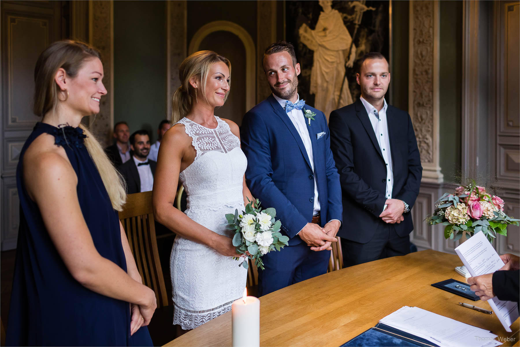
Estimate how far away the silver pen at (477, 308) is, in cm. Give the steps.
Opposite edges: (458, 303), (492, 313)
True size across the view ≈ 13.1 cm
Size in the image = √((492 - 458)² + (313 - 303)²) = 35 px
Focal length ≈ 420 px
Depth = focal length × true size / size in the image = 420 × 13.1 / 35 = 157.2 cm
